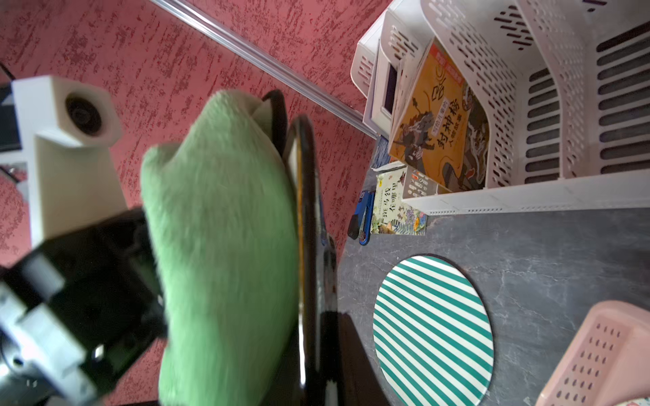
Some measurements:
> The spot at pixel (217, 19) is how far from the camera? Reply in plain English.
The estimated depth of the spot at pixel (217, 19) from the camera is 61.1 cm.
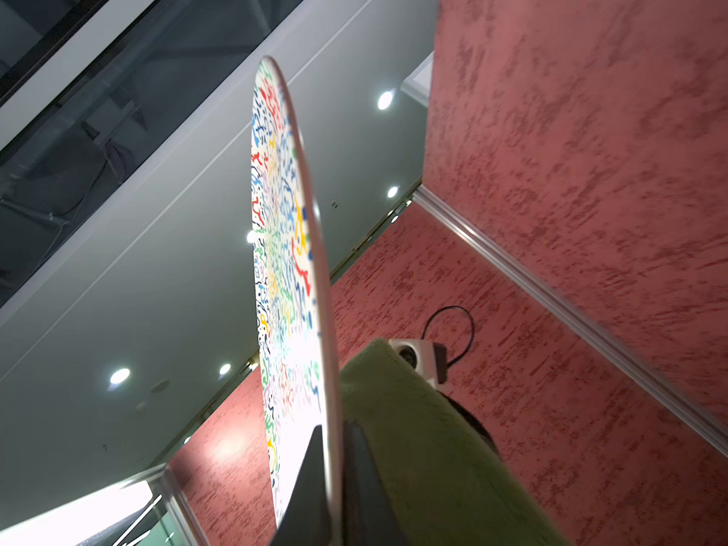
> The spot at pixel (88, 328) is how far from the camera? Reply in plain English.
The estimated depth of the spot at pixel (88, 328) from the camera is 167.3 cm.
